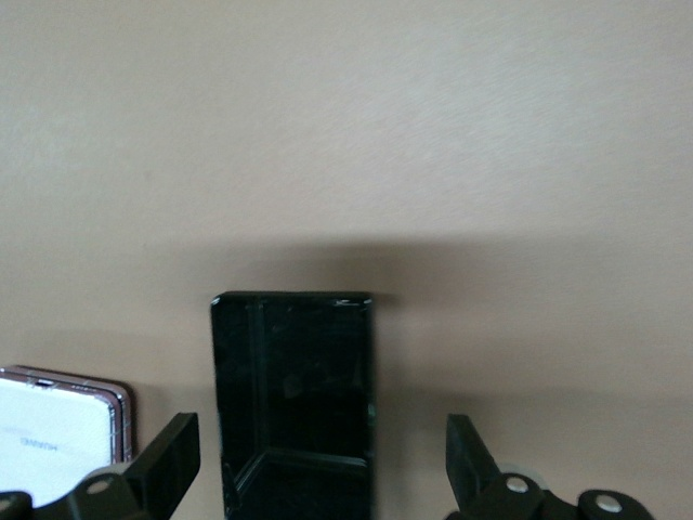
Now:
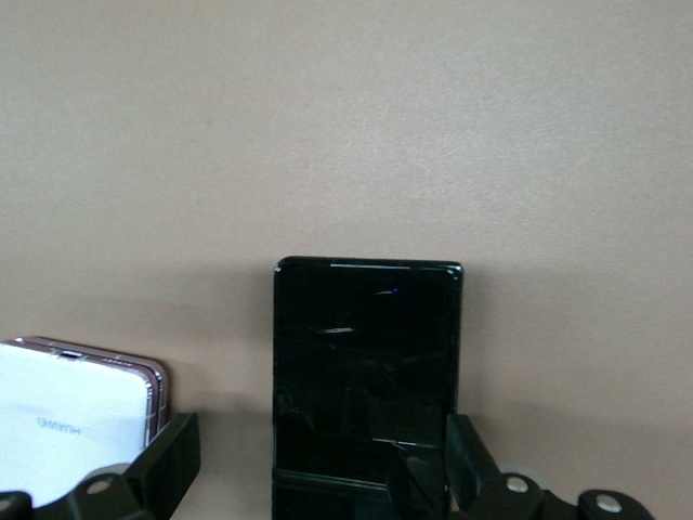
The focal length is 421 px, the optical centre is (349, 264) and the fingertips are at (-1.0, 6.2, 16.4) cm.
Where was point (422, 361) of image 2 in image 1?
[341, 381]
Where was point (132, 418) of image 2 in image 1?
[99, 436]
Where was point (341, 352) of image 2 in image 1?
[271, 376]
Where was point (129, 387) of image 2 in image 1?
[94, 410]
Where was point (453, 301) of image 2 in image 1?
[362, 331]
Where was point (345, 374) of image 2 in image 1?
[276, 394]
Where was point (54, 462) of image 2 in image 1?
[38, 474]
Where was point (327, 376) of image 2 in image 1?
[260, 396]
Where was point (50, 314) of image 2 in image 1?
[27, 346]
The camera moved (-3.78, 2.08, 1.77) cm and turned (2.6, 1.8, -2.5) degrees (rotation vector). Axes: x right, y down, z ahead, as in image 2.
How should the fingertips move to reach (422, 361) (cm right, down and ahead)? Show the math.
In image 1: (341, 381)
Lens distortion: small
Without the rotation = (341, 381) rotated by (-2.6, -1.8, 2.5) degrees = (322, 401)
Disparity in x = 322 − 422 = -100 px
Pixels from centre = 322 − 349 = -27 px
Depth = (focal length × move right − pixels from centre × move ahead) / disparity = (421 × (-3.78) − (-27) × 1.77) / (-100) = (-1591.38 − (-47.79)) / (-100) = -1543.59 / (-100) = 15.4 cm
Right of the camera = (x − centre x) × depth / focal length = (422 − 349) × 15.4 / 421 = 2.7 cm
Down from the camera = (y − centre y) × depth / focal length = (361 − 264) × 15.4 / 421 = 3.5 cm
From the fingertips = (right, down, depth) − fingertips = (2.7, 3.5, 15.4) − (-1.0, 6.2, 16.4) = (3.7, -2.7, -1.0) cm
Between the fingers? no
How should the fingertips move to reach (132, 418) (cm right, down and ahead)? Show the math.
In image 1: (99, 436)
Lens distortion: small
Without the rotation = (99, 436) rotated by (-2.6, -1.8, 2.5) degrees = (68, 451)
Disparity in x = 68 − 132 = -64 px
Pixels from centre = 68 − 349 = -281 px
Depth = (focal length × move right − pixels from centre × move ahead) / disparity = (421 × (-3.78) − (-281) × 1.77) / (-64) = (-1591.38 − (-497.37)) / (-64) = -1094.01 / (-64) = 17.1 cm
Right of the camera ≈ -9.0 cm
Down from the camera ≈ 6.3 cm
From the fingertips = (right, down, depth) − fingertips = (-9.0, 6.3, 17.1) − (-1.0, 6.2, 16.4) = (-8.0, 0.1, 0.7) cm
Between the fingers? no
